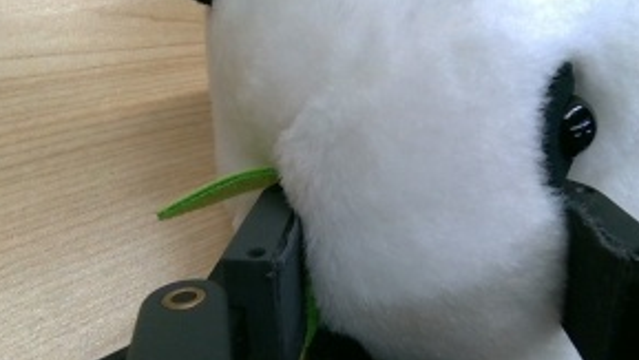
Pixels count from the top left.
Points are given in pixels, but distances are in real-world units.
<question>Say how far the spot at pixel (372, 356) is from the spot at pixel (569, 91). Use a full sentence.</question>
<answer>The spot at pixel (569, 91) lies at a distance from the spot at pixel (372, 356) of about 6.1 centimeters.</answer>
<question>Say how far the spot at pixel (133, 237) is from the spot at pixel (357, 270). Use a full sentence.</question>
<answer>The spot at pixel (357, 270) lies at a distance from the spot at pixel (133, 237) of about 7.5 centimeters.</answer>
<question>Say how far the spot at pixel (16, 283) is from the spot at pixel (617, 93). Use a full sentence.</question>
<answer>The spot at pixel (617, 93) lies at a distance from the spot at pixel (16, 283) of about 13.7 centimeters.</answer>
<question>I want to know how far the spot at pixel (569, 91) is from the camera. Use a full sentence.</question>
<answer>The spot at pixel (569, 91) appears at a camera distance of 8.4 centimeters.</answer>
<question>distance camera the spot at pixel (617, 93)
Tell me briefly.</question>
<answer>The spot at pixel (617, 93) sits 8.2 centimeters from the camera.</answer>
